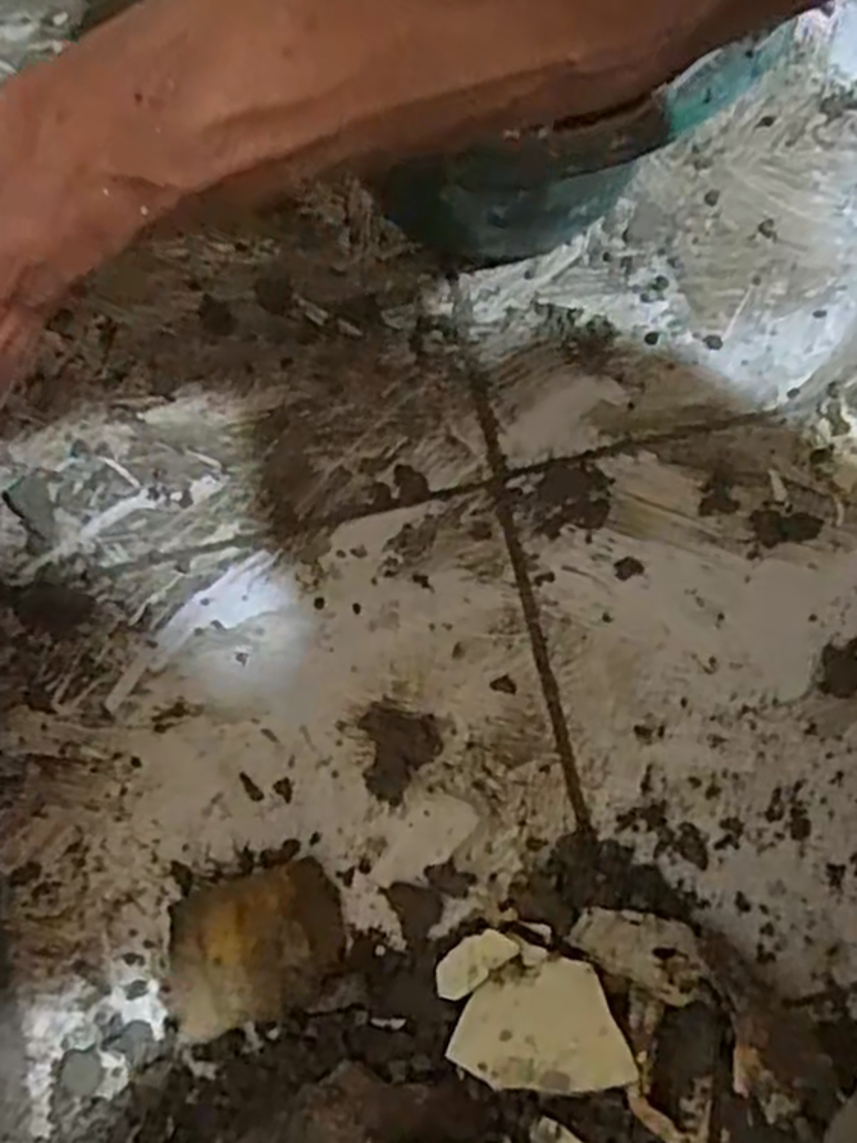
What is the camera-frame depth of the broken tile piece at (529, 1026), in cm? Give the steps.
Opposite edges: (445, 1053), (632, 1053)
Real size parallel to the image plane ≈ 8.8 cm
Size in the image = 632 - 445 = 187 px
Focal length ≈ 990 px
Distance from the camera = focal length × real size / size in the image = 990 × 8.8 / 187 = 46.6 cm
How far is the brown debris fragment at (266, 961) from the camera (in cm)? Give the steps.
Opposite edges: (166, 980), (344, 923)
Real size parallel to the image plane ≈ 9.1 cm
Size in the image = √((344 - 166)² + (980 - 923)²) = 187 px
Distance from the camera = focal length × real size / size in the image = 990 × 9.1 / 187 = 48.2 cm
